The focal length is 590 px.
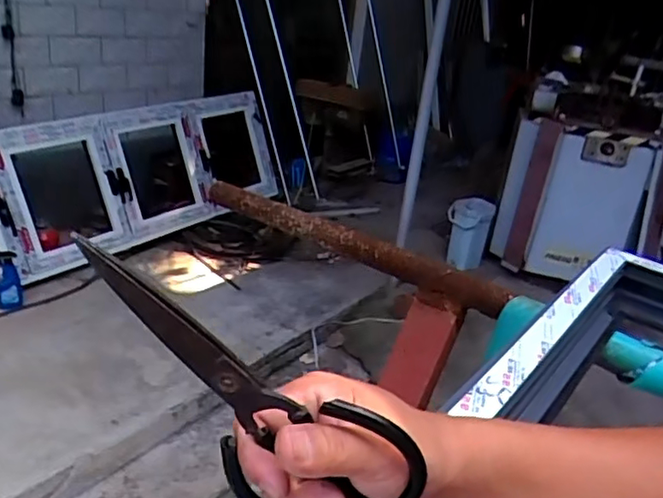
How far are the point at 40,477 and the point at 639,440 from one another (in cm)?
176.3

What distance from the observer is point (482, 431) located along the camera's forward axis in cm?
38.1

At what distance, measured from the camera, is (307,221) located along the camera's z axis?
42.34 inches

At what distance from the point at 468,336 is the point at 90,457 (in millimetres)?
1332

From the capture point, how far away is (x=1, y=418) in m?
1.93

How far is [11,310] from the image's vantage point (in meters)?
2.47

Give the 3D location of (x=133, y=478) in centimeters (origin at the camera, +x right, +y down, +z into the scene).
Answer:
(-60.9, 70.9, 186.5)

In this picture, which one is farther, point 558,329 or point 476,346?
point 476,346

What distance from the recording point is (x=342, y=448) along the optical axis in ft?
0.97

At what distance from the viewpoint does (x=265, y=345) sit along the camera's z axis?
2430 millimetres

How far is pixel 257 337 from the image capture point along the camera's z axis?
8.137 feet

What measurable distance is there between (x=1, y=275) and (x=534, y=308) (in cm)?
241.4

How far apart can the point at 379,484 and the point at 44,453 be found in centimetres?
178.6

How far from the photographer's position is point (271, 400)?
0.31 meters

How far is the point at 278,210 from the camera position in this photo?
114.5cm

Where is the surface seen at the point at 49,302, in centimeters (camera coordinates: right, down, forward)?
(-116.2, 22.2, 251.8)

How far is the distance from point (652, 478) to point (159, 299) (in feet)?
1.10

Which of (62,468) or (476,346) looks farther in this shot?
(62,468)

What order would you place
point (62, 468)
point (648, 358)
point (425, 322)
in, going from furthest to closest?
point (62, 468), point (425, 322), point (648, 358)

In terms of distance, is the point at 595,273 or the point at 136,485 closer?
the point at 595,273

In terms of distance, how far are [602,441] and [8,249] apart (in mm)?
2702

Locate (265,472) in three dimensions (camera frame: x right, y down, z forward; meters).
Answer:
(-0.035, 0.119, 0.317)

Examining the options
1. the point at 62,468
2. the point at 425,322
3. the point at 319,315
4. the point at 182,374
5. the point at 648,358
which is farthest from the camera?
the point at 319,315
